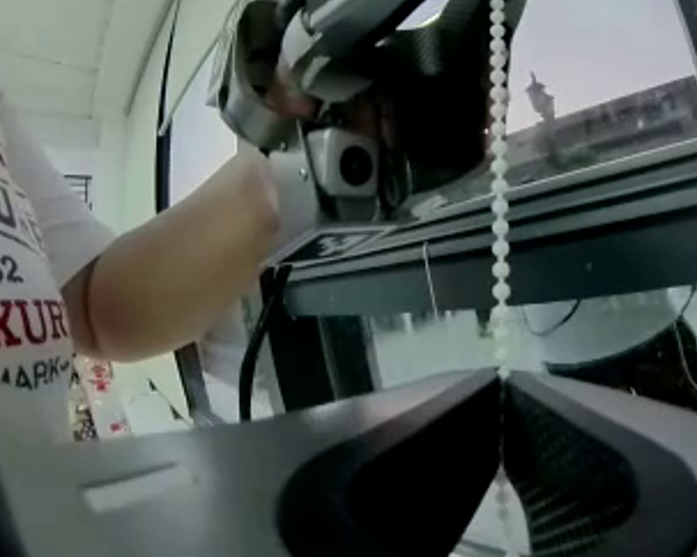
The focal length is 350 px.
The depth of the spot at pixel (x=571, y=440) is 2.7in.
As far as I can tell, the spot at pixel (x=318, y=178) is 5.7in from the camera.
The range from the camera to the spot at pixel (x=406, y=217) is 6.9in.
Relative to the camera, the spot at pixel (x=585, y=265) sits at a depth of 11.1in.
distance from the spot at pixel (x=318, y=178) to the spot at pixel (x=380, y=302) is roughly 15.2in
The distance between the camera and the spot at pixel (x=371, y=295) comes out to 21.0in.
The spot at pixel (x=380, y=302) sits 20.4in from the camera.
The spot at pixel (x=479, y=233) sits 14.3in from the camera.
